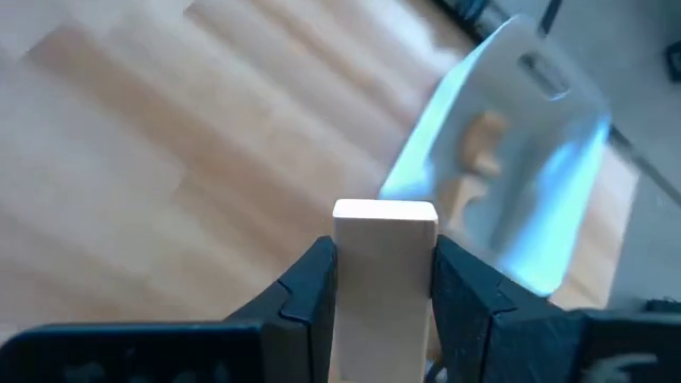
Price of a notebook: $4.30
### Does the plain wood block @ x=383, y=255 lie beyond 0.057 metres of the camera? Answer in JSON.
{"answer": true}

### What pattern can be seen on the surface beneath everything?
Wood planks or strips

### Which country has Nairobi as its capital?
Kenya

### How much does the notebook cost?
$4.30

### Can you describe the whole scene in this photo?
A black gripper holds a tan, rectangular block above a light wooden surface. Behind it is a white container with a handle slot and a few tan pieces inside. The picture is somewhat blurry, with a grey area in the upper right.

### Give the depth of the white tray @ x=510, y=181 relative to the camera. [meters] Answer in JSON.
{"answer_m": 0.361}

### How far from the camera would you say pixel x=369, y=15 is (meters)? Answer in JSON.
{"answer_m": 0.328}

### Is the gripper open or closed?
Closed on an object

